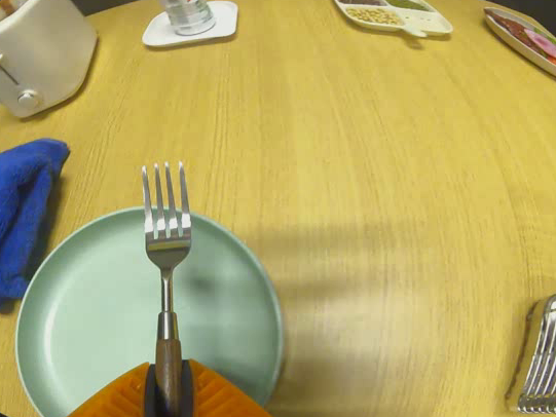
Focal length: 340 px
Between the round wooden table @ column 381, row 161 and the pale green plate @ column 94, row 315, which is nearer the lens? The pale green plate.
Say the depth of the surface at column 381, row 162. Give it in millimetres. 279 mm.
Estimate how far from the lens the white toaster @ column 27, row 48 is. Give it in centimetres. 27.4 cm.
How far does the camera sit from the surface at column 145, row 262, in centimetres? 23.6 cm.
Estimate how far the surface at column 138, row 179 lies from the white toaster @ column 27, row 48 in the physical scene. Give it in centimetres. 24.5 cm.
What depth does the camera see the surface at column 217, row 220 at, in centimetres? 26.2 cm.
